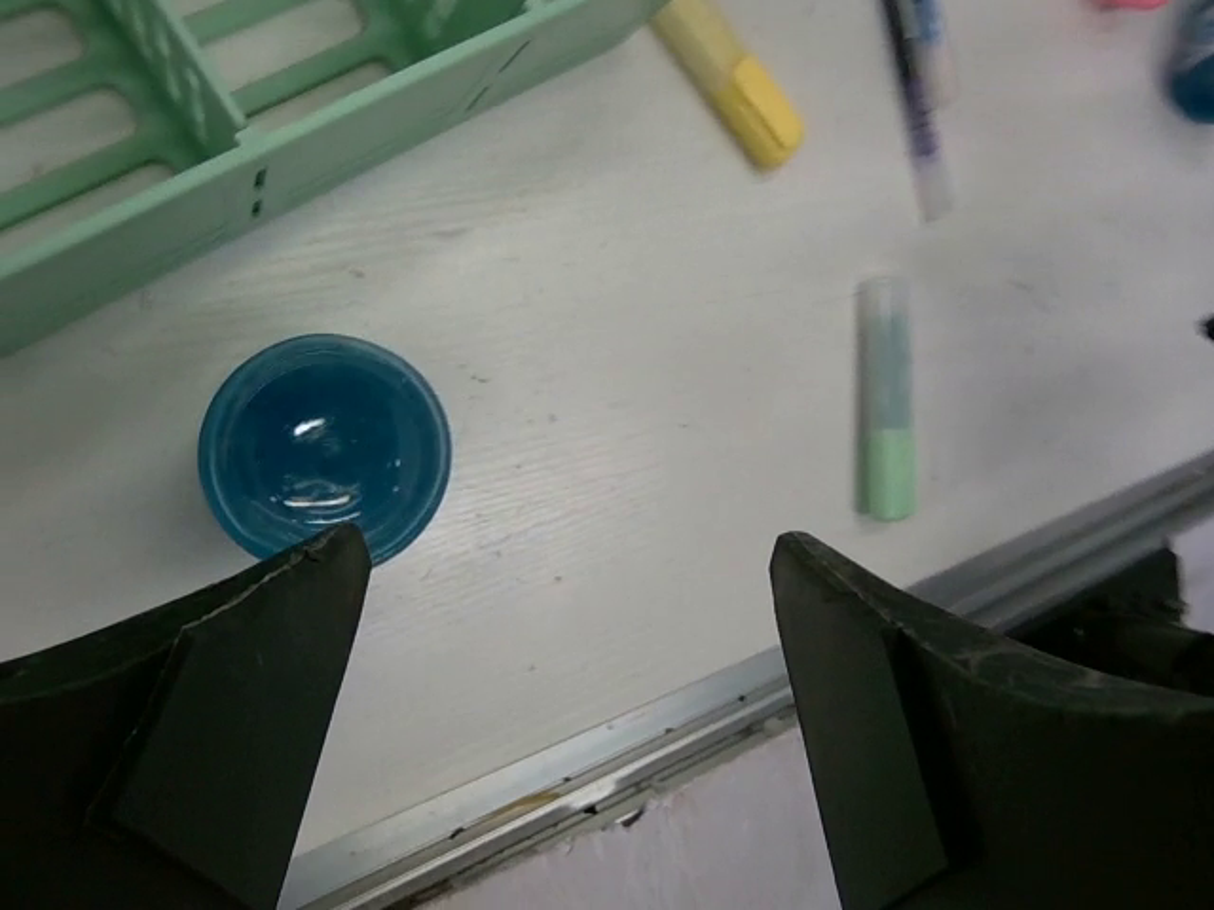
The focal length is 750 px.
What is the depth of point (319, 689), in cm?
12.8
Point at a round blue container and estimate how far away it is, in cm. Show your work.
Pixel: (327, 431)
Opposite edges: (199, 442), (449, 454)
Size in pixels = √((449 − 199)² + (454 − 442)²) = 250 px
Physical size ≈ 6.2 cm
Distance from the camera = focal length × physical size ÷ size in pixels = 750 × 6.2 ÷ 250 = 18.6 cm
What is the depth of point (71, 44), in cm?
21.4
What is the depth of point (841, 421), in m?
0.350
